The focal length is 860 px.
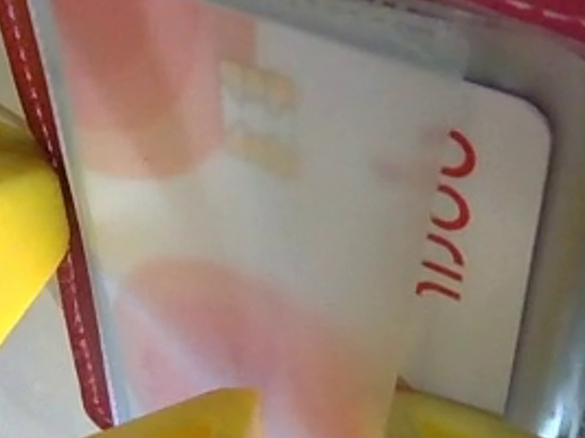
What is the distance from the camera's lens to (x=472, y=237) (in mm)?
77

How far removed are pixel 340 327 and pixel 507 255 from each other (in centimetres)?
2.7

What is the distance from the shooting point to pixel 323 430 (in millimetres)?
114

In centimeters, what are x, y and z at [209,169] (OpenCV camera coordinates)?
(-0.9, -0.6, 9.5)

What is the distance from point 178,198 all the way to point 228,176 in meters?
0.011

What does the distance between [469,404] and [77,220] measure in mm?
60

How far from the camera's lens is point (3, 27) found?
10.6 centimetres

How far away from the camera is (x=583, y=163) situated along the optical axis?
0.066 m

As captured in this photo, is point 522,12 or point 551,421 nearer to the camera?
point 522,12

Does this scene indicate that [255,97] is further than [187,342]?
No

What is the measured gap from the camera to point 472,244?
3.06 inches

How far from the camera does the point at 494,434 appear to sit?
80mm

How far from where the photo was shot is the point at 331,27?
0.240ft

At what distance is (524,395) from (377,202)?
2.4cm

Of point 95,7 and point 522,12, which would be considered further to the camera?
point 95,7

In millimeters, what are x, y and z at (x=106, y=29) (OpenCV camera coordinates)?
(-20, -21, 92)

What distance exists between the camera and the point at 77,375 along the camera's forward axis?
0.156 metres
